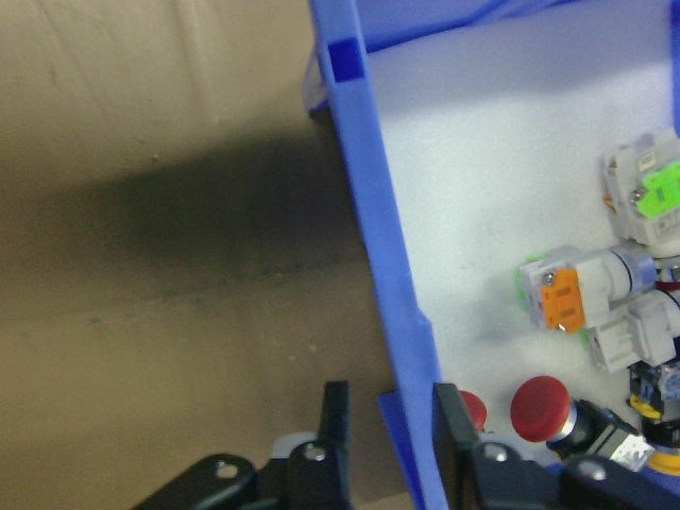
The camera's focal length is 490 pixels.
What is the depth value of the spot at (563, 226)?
30.1 centimeters.
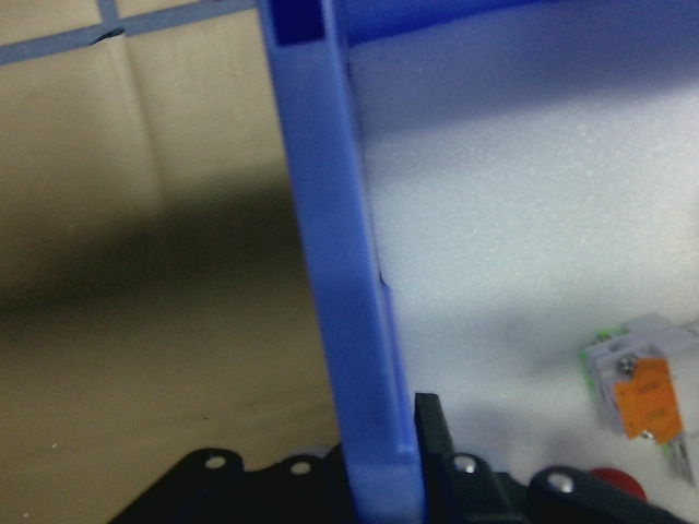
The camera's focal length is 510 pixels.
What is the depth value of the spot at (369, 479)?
11.0 centimeters.
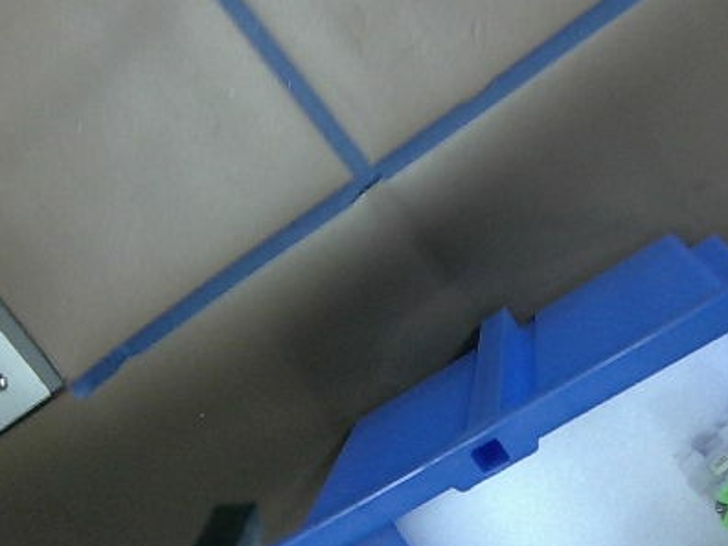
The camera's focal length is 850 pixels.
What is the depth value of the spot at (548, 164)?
40.9 centimeters.
